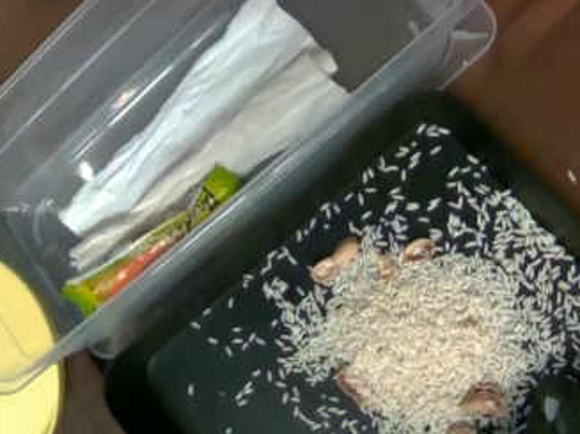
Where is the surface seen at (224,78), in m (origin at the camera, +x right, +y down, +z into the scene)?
(-0.041, -0.086, 0.354)

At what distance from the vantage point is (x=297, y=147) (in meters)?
0.304

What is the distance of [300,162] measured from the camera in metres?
0.312

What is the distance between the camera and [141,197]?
36.0 cm

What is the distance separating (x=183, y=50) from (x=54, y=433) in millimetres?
278

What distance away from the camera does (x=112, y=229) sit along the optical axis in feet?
1.183

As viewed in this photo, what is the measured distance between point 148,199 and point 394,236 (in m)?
0.152

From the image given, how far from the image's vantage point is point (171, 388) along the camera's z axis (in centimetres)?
37.2

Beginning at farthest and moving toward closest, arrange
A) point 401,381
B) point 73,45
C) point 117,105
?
point 117,105 > point 401,381 > point 73,45

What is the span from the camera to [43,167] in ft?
1.236

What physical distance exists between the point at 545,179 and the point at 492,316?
0.081 meters

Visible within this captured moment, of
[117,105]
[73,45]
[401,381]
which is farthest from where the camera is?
[117,105]

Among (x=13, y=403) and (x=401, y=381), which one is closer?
(x=401, y=381)

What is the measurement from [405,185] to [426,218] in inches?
0.91

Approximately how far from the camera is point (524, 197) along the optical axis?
1.083ft

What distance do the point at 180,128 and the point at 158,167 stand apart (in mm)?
28

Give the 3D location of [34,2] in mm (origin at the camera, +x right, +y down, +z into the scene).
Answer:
(-189, -159, 408)

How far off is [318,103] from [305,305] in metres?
0.121

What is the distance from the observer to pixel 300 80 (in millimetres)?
329

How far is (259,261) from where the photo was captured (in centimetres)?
36.1

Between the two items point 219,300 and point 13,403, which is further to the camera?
point 13,403

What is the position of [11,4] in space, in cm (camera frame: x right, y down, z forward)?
(-20.9, -16.0, 41.2)

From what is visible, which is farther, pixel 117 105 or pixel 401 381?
pixel 117 105
